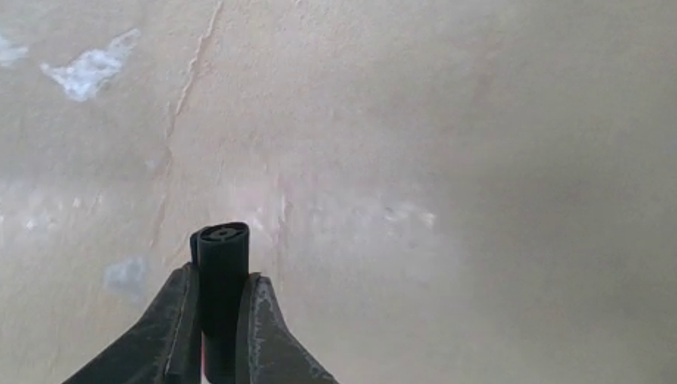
Operator: From where this photo was taken, how far away is the spot at pixel (530, 171)?
Robot: 22.1 cm
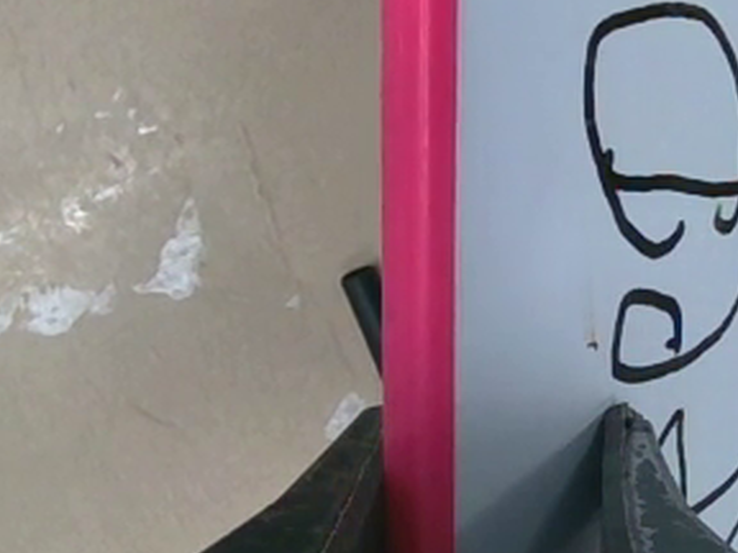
Operator: From where this photo was taken, how far away is the spot at pixel (185, 62)?
Robot: 31.8 cm
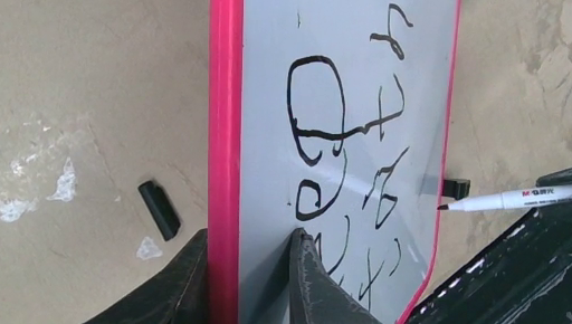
Operator: From where this photo was taken, how far away is the spot at pixel (517, 31)?
Robot: 37.7 cm
